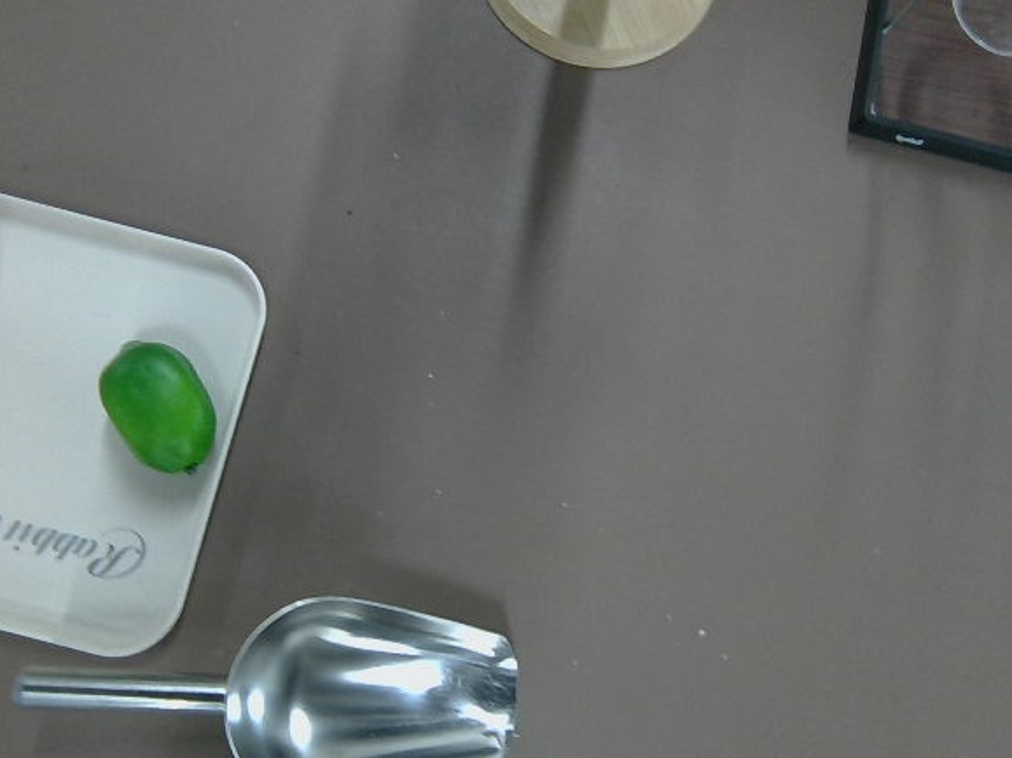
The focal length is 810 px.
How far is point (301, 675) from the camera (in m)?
0.40
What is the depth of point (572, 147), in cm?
47.3
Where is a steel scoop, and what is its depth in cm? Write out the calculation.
Pixel: (357, 702)
Opposite edges: (18, 702), (514, 702)
Size in the image = 514 − 18 = 496 px
True size ≈ 24.0 cm
Distance = focal length × true size ÷ size in the image = 810 × 24.0 ÷ 496 = 39.2 cm
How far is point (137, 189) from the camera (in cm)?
45.7
